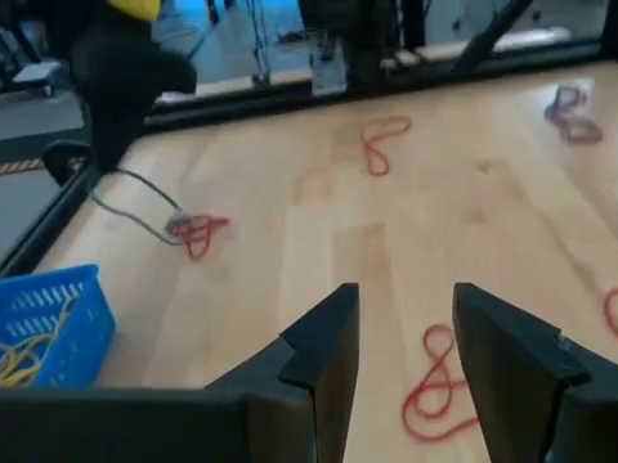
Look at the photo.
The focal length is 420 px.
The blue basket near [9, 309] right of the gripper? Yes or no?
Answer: No
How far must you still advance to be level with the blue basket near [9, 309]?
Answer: 0.180 m
